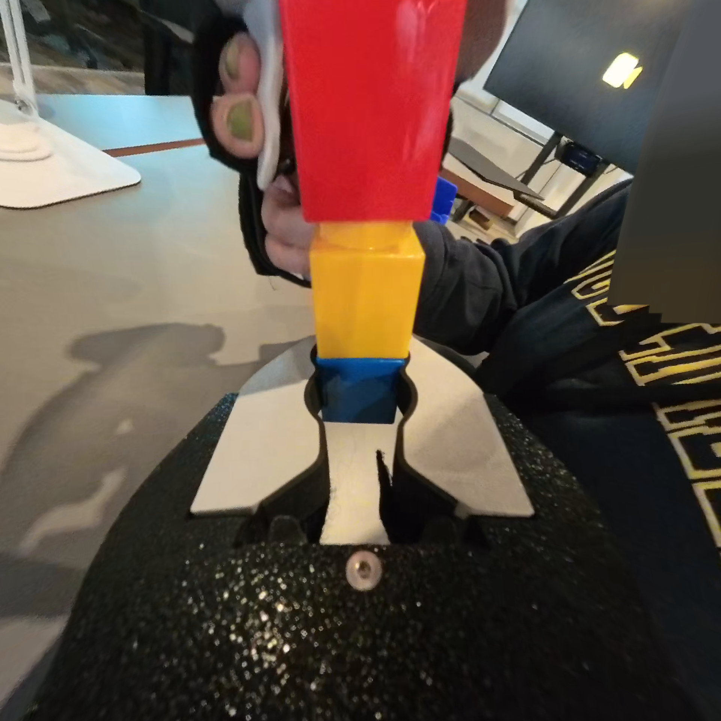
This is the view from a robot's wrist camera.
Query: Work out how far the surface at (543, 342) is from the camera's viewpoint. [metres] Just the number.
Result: 0.240
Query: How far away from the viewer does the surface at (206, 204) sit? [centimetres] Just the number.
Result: 42.2
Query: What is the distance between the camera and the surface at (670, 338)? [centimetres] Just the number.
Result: 18.0
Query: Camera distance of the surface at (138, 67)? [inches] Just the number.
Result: 100.4
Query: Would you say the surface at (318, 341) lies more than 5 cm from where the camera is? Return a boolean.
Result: true
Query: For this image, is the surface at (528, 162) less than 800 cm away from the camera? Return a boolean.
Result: true
